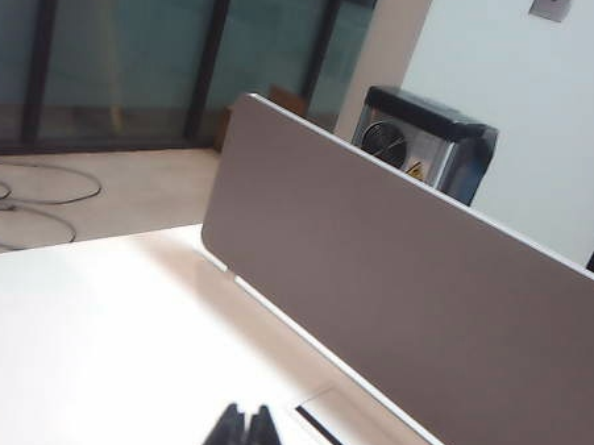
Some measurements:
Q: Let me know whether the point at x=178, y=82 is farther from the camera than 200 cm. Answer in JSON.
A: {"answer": true}
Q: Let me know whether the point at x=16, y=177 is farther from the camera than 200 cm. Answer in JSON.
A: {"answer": true}
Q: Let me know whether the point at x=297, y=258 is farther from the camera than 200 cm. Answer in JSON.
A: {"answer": false}
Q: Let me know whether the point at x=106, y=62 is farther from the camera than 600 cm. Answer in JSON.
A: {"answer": false}
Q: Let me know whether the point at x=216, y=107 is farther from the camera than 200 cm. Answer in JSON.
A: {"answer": true}
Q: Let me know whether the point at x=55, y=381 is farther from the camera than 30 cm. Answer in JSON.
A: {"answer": true}
